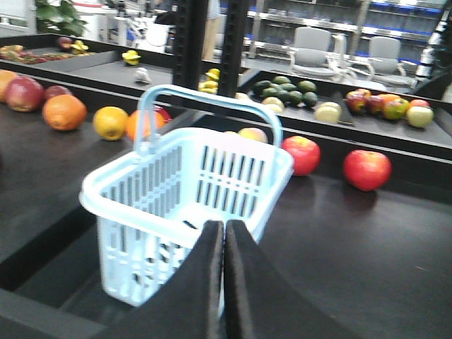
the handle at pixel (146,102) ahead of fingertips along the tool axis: 331 mm
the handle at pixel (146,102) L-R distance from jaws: Left 94 mm
